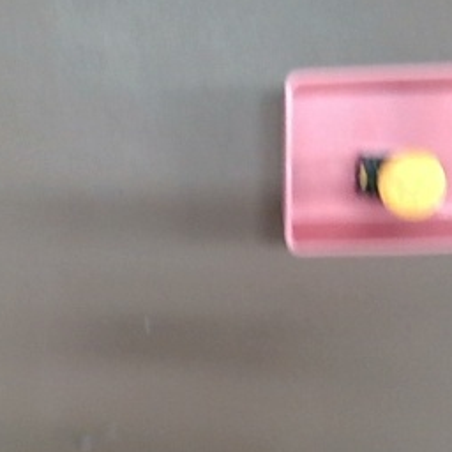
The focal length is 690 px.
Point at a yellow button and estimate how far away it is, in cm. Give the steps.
Position in the image: (414, 179)
Endpoints: (412, 150), (412, 219)
Span in pixels = 219 − 150 = 69 px
True span ≈ 4.1 cm
Depth = focal length × true span / span in pixels = 690 × 4.1 / 69 = 41.0 cm
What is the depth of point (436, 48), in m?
0.467
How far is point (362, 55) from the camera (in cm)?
47.2
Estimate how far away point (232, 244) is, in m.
0.507
